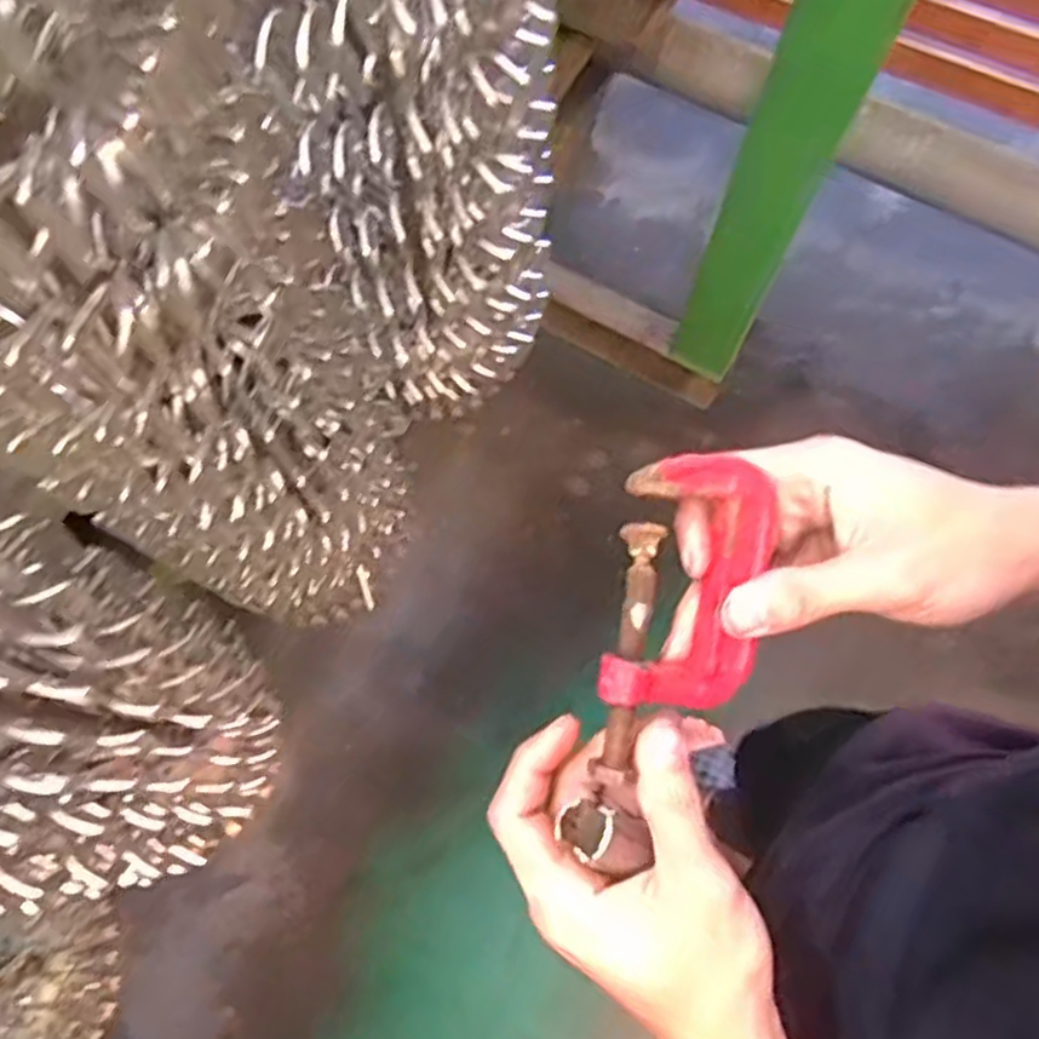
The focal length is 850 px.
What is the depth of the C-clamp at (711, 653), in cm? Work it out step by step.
Endpoints: (720, 451), (616, 879)
Actual size ≈ 16.0 cm
Size in pixels = √((720 - 616)² + (879 - 451)²) = 440 px
Distance from the camera = focal length · actual size / size in pixels = 850 · 16.0 / 440 = 30.9 cm
